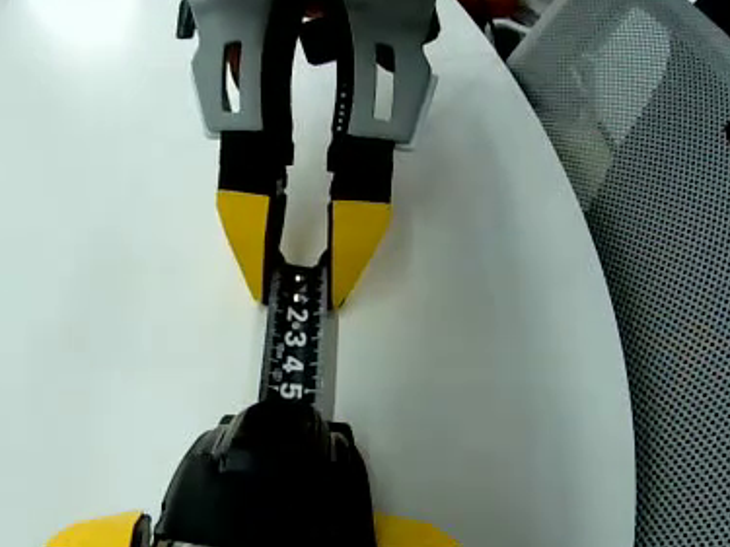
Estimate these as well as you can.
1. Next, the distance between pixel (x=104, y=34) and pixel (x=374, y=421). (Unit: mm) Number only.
446
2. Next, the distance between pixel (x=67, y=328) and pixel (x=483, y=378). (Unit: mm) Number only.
195
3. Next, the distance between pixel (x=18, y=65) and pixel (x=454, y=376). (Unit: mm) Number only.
517
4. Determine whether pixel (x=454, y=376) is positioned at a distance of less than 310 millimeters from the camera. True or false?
true
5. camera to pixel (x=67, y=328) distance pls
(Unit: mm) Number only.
156
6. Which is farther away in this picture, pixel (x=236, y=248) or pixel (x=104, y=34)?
pixel (x=104, y=34)
